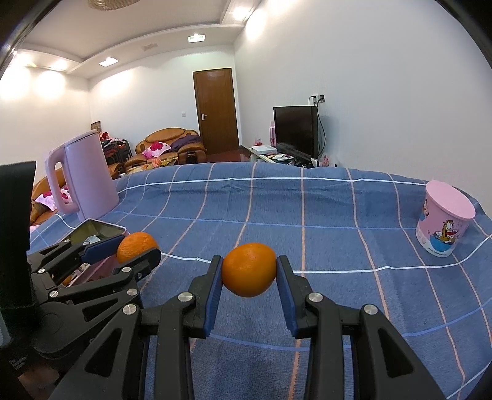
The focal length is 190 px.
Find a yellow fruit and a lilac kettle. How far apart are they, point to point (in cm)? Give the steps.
Yellow fruit: pixel (250, 267), depth ≈ 10.6 cm
Lilac kettle: pixel (94, 196), depth ≈ 35.0 cm
Difference in the image plane ≈ 38.3 cm
Depth difference = 35.0 − 10.6 = 24.4 cm
Total distance = √(difference in the image plane² + depth difference²) = √(38.3² + 24.4²) = 45.4 cm
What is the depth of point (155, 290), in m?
0.186
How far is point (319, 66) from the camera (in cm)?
115.6
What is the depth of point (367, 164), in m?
1.059
